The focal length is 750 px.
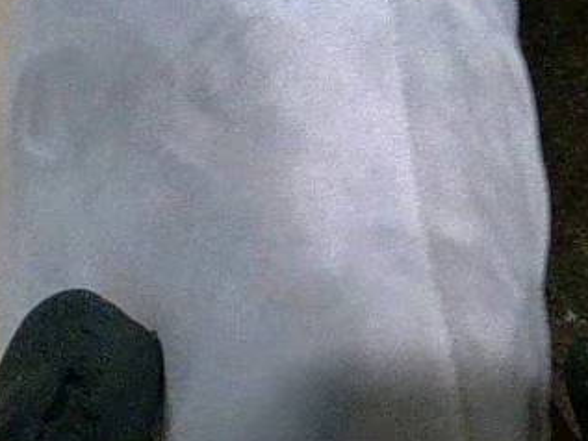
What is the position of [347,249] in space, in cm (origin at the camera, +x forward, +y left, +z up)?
(9.2, -0.7, -0.4)

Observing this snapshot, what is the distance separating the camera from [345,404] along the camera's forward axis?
8.4cm

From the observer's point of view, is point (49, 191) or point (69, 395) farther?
point (49, 191)

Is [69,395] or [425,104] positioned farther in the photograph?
[425,104]

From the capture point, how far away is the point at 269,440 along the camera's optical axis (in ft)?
0.28

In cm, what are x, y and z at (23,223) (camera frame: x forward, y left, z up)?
(14.3, 5.1, -0.1)

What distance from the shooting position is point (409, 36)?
0.12 metres

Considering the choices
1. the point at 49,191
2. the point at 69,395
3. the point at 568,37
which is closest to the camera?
the point at 69,395

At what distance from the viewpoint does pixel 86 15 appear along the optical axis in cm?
13.9

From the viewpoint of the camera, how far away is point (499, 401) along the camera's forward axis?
8.8cm

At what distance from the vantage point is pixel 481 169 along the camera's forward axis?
11.1 centimetres

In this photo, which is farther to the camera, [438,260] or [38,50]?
[38,50]

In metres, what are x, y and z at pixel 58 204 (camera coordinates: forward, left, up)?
(0.131, 0.041, 0.003)

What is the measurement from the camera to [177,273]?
103 millimetres

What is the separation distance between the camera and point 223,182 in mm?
104

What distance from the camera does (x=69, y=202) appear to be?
129 millimetres

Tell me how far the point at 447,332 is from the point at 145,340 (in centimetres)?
3.7

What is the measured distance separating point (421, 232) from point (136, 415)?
4.1 cm

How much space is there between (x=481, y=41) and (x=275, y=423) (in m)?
0.08

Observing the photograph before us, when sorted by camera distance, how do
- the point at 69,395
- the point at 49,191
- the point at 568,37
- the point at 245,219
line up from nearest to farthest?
the point at 69,395
the point at 245,219
the point at 49,191
the point at 568,37

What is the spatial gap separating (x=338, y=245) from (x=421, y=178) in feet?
0.06

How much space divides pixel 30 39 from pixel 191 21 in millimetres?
50

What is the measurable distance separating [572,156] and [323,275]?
115 millimetres
